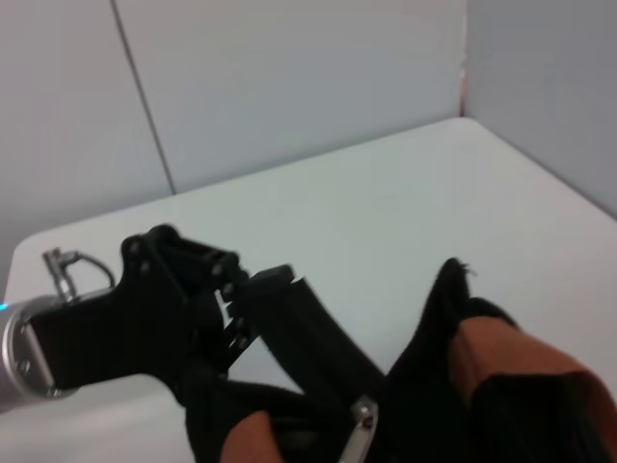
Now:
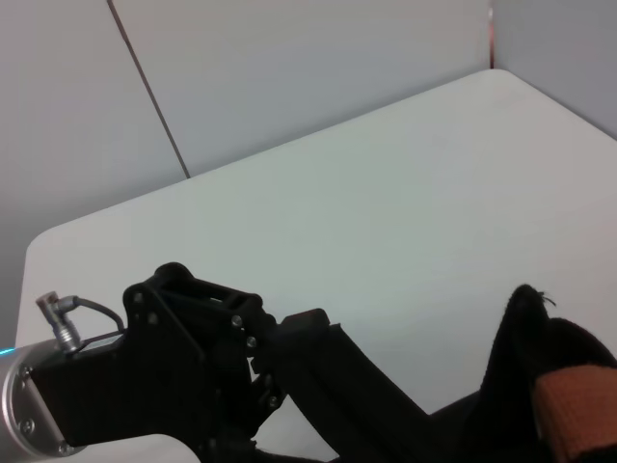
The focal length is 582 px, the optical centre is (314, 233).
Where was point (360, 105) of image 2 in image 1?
[339, 141]
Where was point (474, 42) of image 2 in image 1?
[447, 93]
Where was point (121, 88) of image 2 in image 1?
[120, 106]
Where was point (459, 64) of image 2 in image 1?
[432, 111]
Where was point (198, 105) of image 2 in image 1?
[189, 128]
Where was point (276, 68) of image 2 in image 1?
[264, 100]
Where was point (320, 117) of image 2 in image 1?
[302, 148]
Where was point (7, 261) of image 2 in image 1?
out of view
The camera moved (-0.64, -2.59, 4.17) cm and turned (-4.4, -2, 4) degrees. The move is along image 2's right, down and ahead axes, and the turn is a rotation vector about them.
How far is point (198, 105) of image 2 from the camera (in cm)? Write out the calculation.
Same point in image 1: (189, 128)
Lens distortion: small
Corrected for the turn = (189, 128) rotated by (4.4, 2, -4) degrees = (200, 90)
Disparity in y = 90 - 105 = -15 px
Pixels from centre = 90 - 233 = -143 px
Depth = (focal length * move down - pixels from centre * move ahead) / disparity = (582 * (-2.59) - (-143) * 4.17) / (-15) = (-1507.38 - (-596.31)) / (-15) = -911.07 / (-15) = 60.7 cm
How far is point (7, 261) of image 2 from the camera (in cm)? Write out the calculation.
Same point in image 1: out of view, so can't triangulate
Depth: about 64.9 cm
